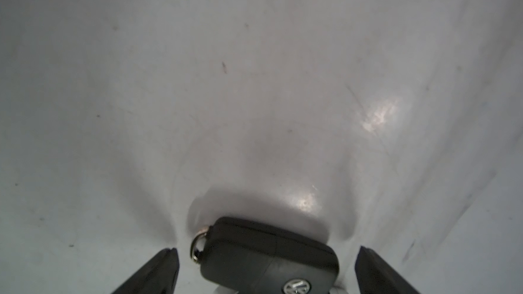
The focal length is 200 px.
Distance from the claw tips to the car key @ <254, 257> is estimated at 1.1 centimeters.
